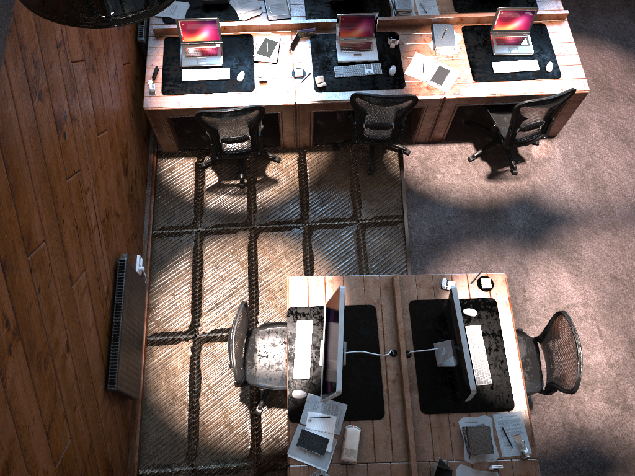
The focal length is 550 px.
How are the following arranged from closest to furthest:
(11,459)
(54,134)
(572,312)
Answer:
(11,459) → (54,134) → (572,312)

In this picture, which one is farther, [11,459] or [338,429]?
[338,429]

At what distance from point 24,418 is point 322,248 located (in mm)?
3006

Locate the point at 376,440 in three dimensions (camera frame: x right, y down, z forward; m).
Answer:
(0.41, 1.42, 3.85)

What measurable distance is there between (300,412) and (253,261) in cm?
169

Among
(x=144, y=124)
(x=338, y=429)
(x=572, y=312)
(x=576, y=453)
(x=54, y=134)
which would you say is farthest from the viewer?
(x=144, y=124)

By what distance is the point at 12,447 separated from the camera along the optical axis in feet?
8.62

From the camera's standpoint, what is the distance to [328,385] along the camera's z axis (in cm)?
365

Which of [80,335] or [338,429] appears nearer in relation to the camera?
[80,335]

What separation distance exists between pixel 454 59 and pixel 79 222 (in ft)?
12.0

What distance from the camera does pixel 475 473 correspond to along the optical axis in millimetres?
3781

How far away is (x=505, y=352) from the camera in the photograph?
412 cm

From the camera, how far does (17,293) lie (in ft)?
9.01

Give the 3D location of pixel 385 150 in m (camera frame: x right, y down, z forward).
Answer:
(0.70, -0.91, 5.67)

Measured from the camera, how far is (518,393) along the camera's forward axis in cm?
400

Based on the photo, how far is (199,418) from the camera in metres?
4.59

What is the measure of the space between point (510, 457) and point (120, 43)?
4.49 m

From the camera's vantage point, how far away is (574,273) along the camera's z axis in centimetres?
518

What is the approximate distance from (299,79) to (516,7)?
2.36 metres

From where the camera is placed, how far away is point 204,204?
539 centimetres

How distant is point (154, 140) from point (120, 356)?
2429 mm

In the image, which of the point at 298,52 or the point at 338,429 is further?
the point at 298,52

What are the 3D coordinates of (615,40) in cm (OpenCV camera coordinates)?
(344, -228, 634)
